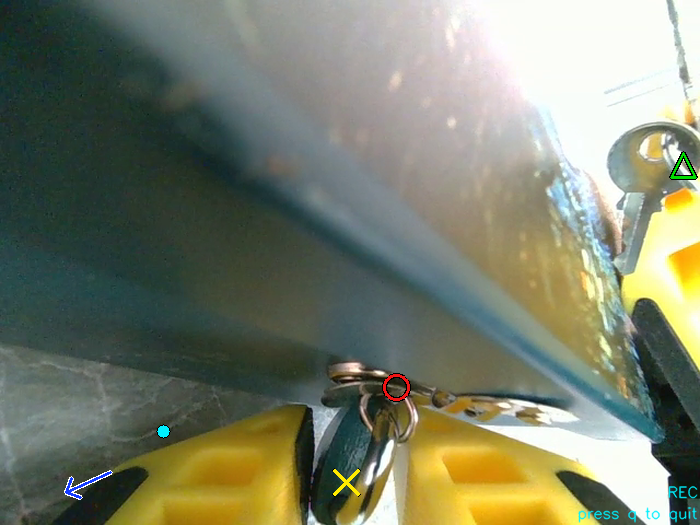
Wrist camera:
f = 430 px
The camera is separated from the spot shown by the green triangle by 8 centimetres.
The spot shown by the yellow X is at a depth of 7 centimetres.
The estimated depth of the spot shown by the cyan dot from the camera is 8 centimetres.
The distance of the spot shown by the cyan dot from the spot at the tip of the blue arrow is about 2 centimetres.
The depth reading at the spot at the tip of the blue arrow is 7 centimetres.
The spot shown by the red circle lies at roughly 7 centimetres from the camera.
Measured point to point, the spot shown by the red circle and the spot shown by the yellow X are 2 centimetres apart.
